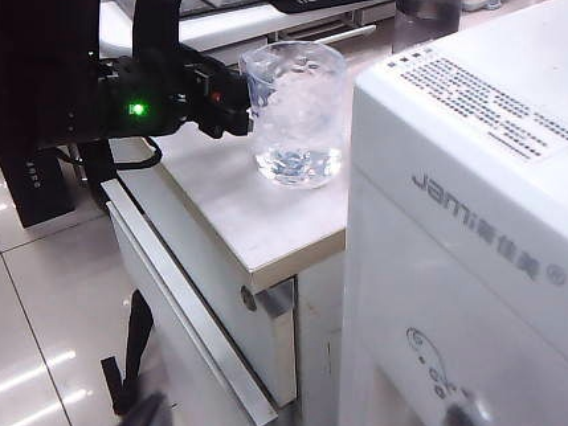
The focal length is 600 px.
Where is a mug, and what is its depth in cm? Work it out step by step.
Location: (297, 113)
Edges: (290, 41), (312, 188)
Apparent span = √((312 − 290)² + (188 − 41)²) = 149 px
Physical span ≈ 11.9 cm
Distance = focal length × physical span ÷ apparent span = 600 × 11.9 ÷ 149 = 47.9 cm
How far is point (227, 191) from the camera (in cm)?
49.5
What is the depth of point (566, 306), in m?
0.181
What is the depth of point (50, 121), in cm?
38.7
